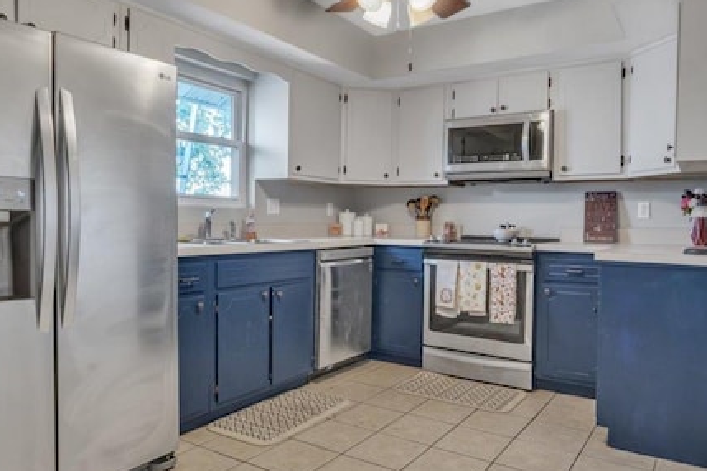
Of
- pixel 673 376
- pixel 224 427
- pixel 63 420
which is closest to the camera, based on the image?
pixel 63 420

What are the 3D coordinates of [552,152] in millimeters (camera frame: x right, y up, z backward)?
(1404, 585, -3678)

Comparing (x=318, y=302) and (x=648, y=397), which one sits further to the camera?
(x=318, y=302)

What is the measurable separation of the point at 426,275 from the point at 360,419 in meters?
1.24

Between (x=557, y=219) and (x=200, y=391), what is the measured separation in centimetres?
275

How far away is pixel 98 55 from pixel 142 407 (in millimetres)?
1399

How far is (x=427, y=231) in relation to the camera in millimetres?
4433

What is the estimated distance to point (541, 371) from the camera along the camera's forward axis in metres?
3.37

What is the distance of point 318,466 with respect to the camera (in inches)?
92.8

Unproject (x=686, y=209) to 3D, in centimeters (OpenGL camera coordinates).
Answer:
(173, 13, -268)

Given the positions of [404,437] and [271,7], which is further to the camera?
[271,7]

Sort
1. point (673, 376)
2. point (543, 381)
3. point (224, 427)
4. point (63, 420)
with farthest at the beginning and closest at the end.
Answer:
point (543, 381) > point (224, 427) > point (673, 376) > point (63, 420)

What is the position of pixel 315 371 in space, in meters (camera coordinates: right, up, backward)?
(-0.25, -0.91, -3.56)

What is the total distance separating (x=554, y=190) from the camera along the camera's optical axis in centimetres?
393

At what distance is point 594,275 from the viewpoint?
3188mm

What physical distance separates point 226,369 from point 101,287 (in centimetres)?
103

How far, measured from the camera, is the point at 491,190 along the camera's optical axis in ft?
13.8

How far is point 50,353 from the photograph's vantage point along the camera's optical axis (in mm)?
1926

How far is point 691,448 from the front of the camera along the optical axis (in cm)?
233

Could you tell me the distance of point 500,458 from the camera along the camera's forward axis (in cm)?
242

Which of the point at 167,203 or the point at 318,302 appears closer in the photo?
the point at 167,203

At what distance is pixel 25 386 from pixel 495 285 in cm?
261

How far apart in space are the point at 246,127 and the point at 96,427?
8.07 feet
